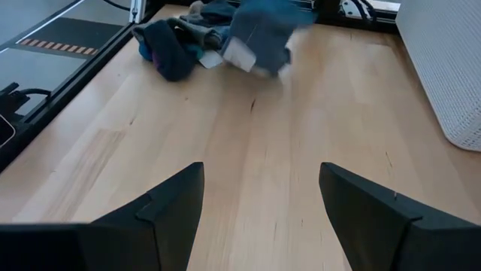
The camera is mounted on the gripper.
- How far does the hand need to go straight ahead to be even with the white card tag located at column 211, row 60? I need it in mm.
- 313 millimeters forward.
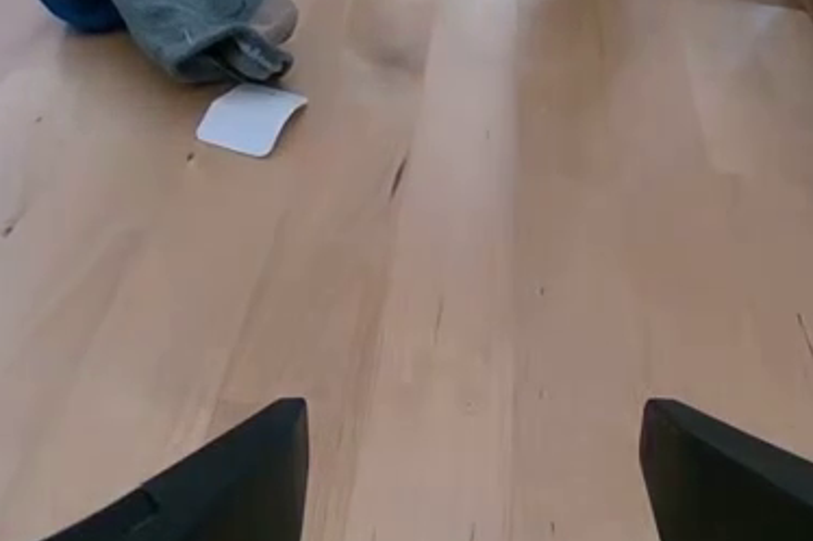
- How far does the hand need to go straight ahead to be even with the white card tag located at column 246, row 116? I need it in mm.
- 243 millimeters forward.
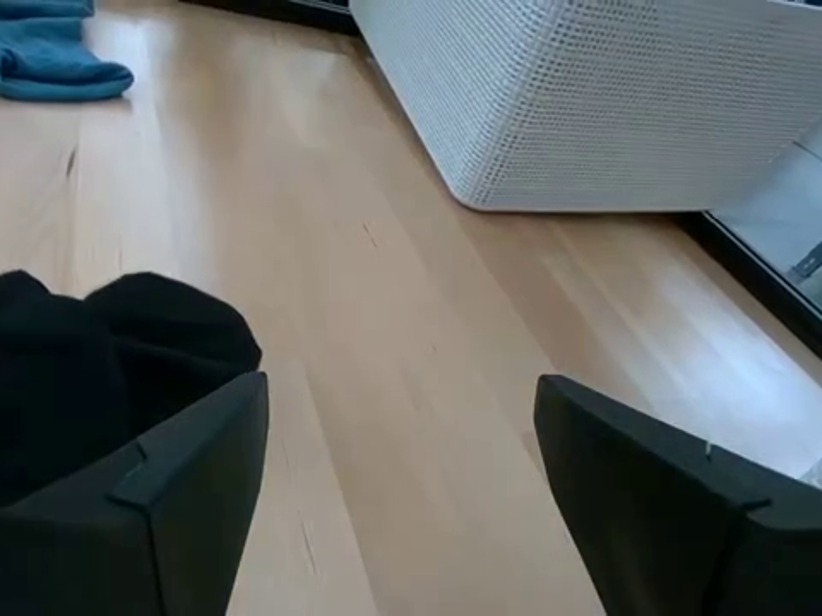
- How far does the hand need to go straight ahead to be even with the dark blue garment located at column 35, row 62? I need it in mm.
- 290 millimeters forward.
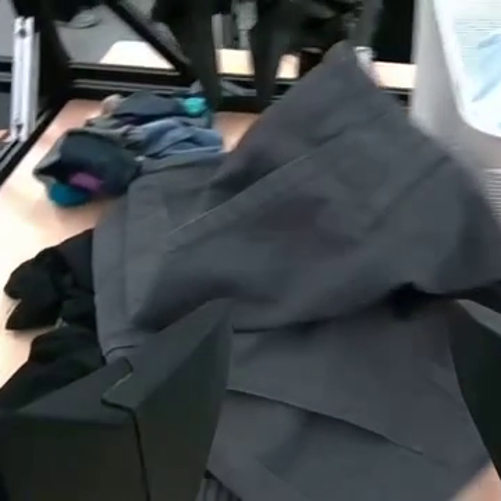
- How far does the hand need to go straight ahead to be even with the dark grey garment located at column 330, row 227? I need it in mm.
- 167 millimeters forward.
